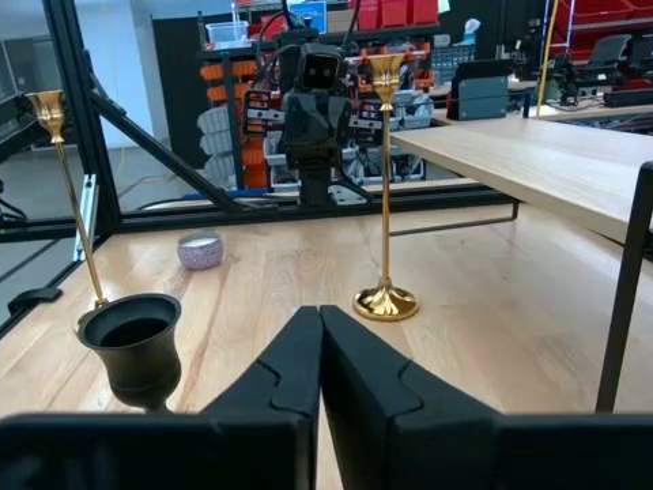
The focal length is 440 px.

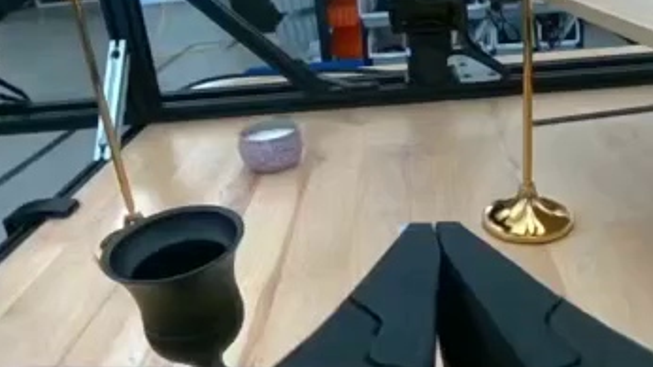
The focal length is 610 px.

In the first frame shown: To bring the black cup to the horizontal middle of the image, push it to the right.
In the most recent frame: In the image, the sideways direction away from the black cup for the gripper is right.
